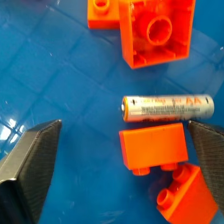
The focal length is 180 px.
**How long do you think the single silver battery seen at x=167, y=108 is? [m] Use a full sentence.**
Judging from the image, the single silver battery seen at x=167, y=108 is about 0.053 m long.

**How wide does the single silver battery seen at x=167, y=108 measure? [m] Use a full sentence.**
The single silver battery seen at x=167, y=108 is roughly 0.014 m across.

